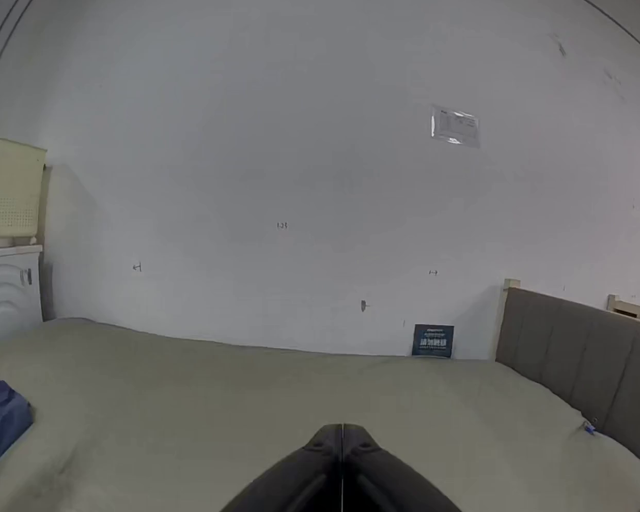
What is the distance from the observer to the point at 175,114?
3.658 feet

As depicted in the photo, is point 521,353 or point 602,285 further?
point 602,285

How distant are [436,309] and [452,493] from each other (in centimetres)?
84.4

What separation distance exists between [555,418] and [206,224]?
1.316 meters

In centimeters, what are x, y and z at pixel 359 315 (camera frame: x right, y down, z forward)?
(15.5, 23.4, 112.6)

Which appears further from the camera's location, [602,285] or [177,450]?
[602,285]

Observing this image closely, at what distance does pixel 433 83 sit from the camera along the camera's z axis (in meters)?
1.100

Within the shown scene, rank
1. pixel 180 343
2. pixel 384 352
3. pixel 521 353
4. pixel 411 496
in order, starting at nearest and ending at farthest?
pixel 411 496 < pixel 521 353 < pixel 180 343 < pixel 384 352

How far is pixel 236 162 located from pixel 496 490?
1271 mm

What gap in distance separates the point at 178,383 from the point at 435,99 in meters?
1.402

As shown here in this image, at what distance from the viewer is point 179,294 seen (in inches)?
44.60

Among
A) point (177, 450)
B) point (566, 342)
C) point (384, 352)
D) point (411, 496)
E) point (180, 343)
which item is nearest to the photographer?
point (411, 496)

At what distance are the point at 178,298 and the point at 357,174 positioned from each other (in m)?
0.872

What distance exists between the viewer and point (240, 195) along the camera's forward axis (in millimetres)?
1122

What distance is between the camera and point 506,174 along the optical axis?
1.106 metres

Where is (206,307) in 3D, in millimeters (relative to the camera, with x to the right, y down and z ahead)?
(-463, 198, 1131)

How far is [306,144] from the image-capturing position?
111.5 cm

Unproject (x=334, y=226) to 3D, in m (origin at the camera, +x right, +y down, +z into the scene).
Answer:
(0.056, -0.115, 1.122)

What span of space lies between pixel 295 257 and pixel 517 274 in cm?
97.0

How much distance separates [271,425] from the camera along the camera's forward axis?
1.797 feet

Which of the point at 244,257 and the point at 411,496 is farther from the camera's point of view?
the point at 244,257

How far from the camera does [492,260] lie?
3.657 feet

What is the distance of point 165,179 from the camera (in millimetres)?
1125
